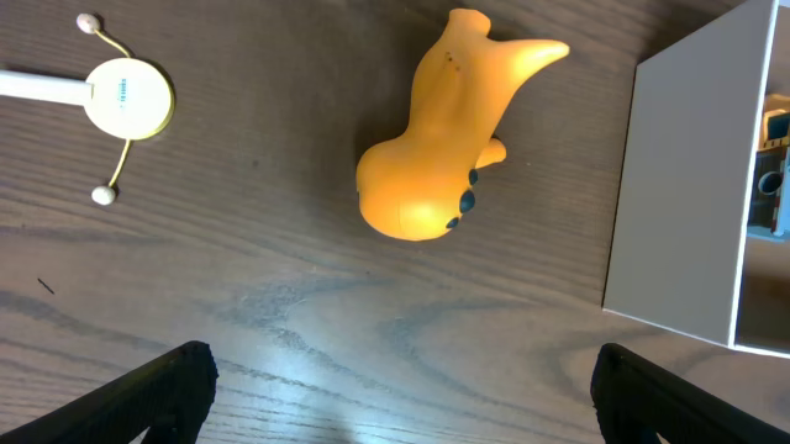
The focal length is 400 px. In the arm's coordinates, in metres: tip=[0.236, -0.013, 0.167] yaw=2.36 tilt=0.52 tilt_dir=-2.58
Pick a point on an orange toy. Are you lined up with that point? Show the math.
Orange toy: pixel (415, 170)
Going straight down, the gripper lands at: (362, 285)
Error right in the image ≈ 0.025 m
Error up in the image ≈ 0.067 m
Image right, in the arm's axes = (cos(yaw), sin(yaw)) = (cos(2.36), sin(2.36)) = (-0.710, 0.704)
Image up, in the arm's axes = (-sin(yaw), cos(yaw)) = (-0.704, -0.710)
Move = error right × image right + error up × image up = 0.025 × (-0.710, 0.704) + 0.067 × (-0.704, -0.710) = (-0.065, -0.030) m
Target = tip + move = (0.236, -0.013) + (-0.065, -0.030) = (0.171, -0.043) m
Length of the move = √((-0.065)² + (-0.030)²) = 0.072 m
Lined up (within 0.02 m)? 0.072 ≥ 0.02, so no
